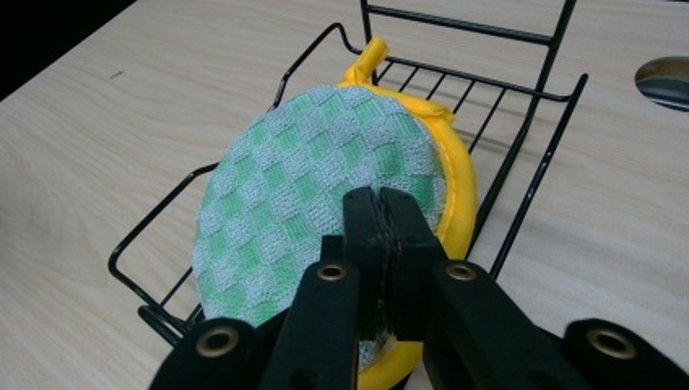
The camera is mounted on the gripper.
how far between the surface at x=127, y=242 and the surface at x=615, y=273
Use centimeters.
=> 22.3 cm
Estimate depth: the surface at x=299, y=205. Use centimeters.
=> 13.0 cm
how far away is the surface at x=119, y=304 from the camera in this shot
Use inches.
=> 8.2 in
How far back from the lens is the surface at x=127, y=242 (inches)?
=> 6.2 in
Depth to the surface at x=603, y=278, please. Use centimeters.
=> 16.2 cm
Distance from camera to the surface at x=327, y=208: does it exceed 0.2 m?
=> No
